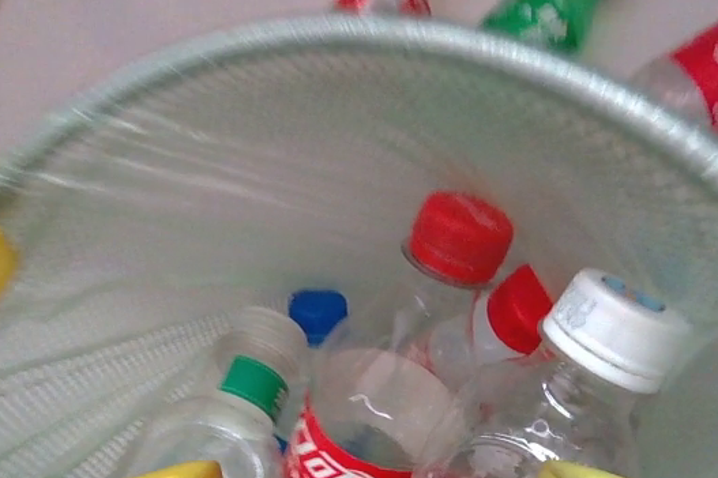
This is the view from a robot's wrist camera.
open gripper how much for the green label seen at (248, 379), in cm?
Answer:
I'd put it at 1.8 centimeters.
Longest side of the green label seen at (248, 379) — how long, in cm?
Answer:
Probably 2.7 centimeters.
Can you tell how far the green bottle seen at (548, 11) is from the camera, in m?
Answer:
I'd estimate 0.329 meters.
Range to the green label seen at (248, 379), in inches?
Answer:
Looks like 8.9 inches.
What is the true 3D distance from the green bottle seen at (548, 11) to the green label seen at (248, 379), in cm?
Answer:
~28.6 centimeters
